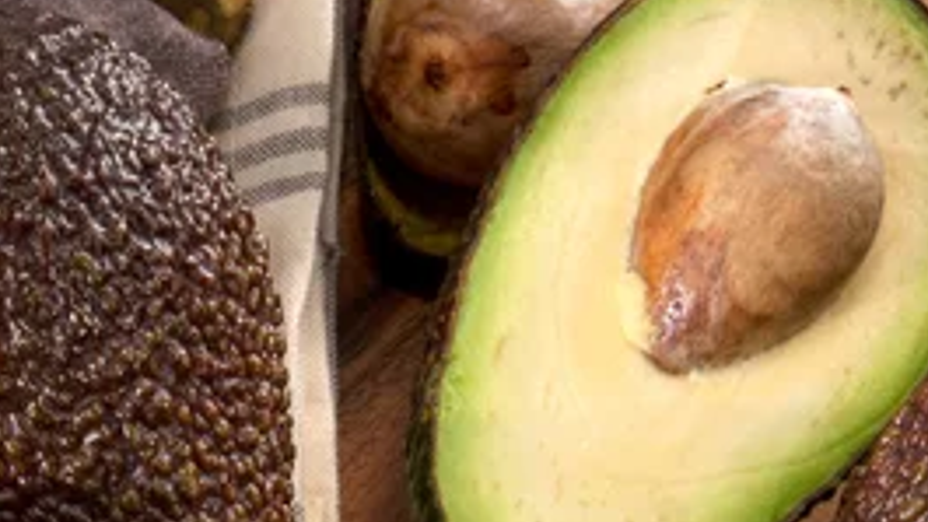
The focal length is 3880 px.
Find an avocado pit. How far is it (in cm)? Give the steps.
Location: (751, 222)
Endpoints: (663, 369), (835, 89)
Size in pixels = √((835 - 663)² + (369 - 89)²) = 329 px
Real size ≈ 4.9 cm
Distance from the camera = focal length × real size / size in pixels = 3880 × 4.9 / 329 = 57.8 cm
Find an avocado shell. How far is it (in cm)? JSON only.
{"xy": [5, 292], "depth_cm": 53.8}
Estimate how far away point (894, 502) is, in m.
0.56
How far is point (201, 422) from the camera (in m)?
0.55
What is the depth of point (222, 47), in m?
0.64
